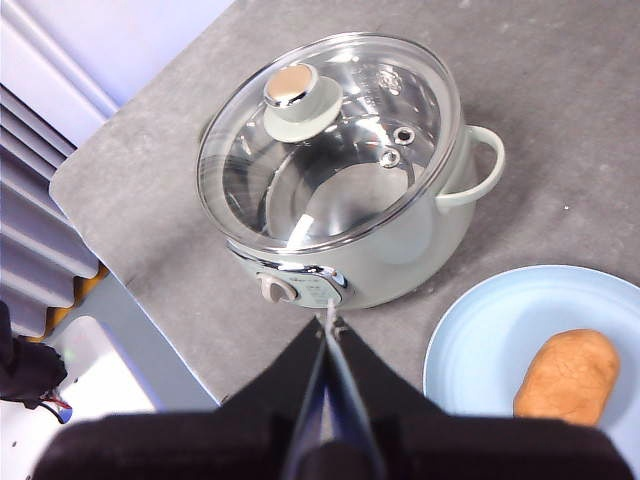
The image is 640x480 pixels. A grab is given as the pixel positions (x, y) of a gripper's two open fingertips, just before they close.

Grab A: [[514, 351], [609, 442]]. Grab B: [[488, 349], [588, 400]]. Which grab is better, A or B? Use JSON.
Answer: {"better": "A", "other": "finger_hits_object"}

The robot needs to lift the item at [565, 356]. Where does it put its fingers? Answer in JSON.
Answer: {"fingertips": [[517, 358], [623, 409]]}

